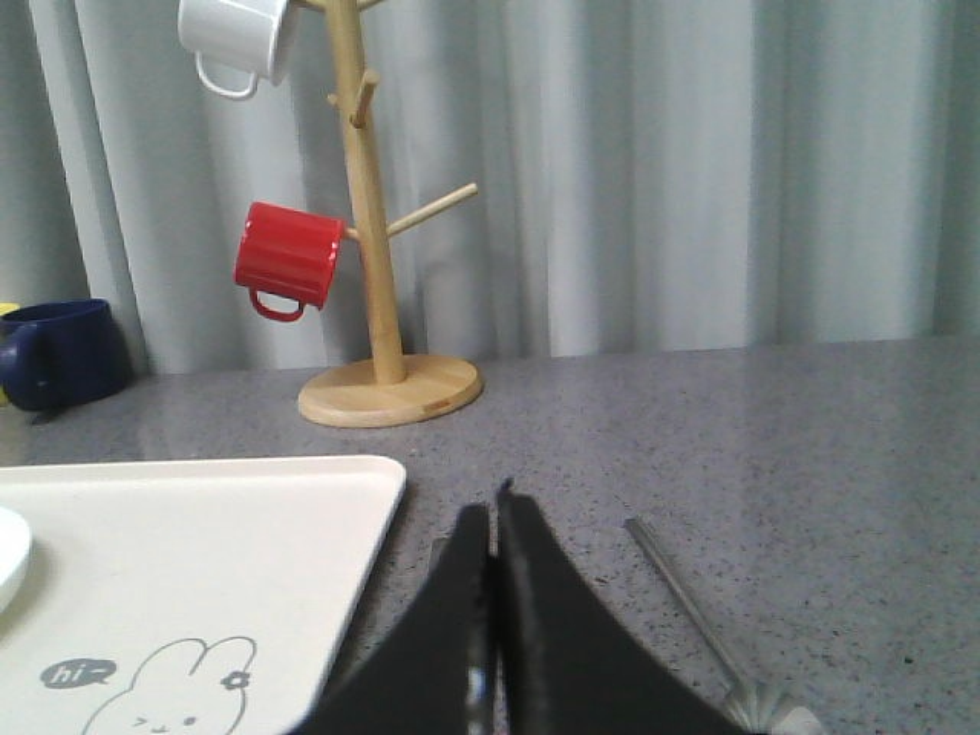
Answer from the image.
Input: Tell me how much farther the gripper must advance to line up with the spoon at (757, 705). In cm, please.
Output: 11.5cm
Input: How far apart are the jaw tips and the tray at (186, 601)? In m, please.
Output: 0.300m
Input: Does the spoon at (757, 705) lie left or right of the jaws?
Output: Right
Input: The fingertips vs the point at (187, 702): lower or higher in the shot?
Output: Higher
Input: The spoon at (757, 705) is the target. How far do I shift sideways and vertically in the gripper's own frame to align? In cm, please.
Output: Right: 9.4cm, down: 14.5cm
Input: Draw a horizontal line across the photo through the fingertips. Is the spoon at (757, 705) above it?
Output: No
